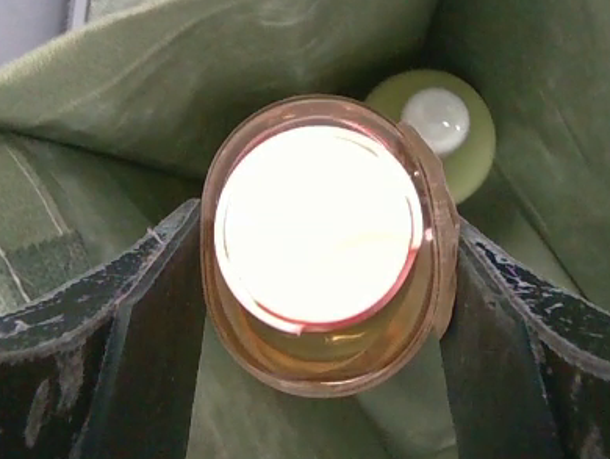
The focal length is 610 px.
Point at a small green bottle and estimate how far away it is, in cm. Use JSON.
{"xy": [435, 102], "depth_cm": 27.0}
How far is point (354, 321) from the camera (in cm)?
12.0
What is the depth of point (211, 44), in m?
0.19
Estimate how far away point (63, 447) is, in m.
0.06
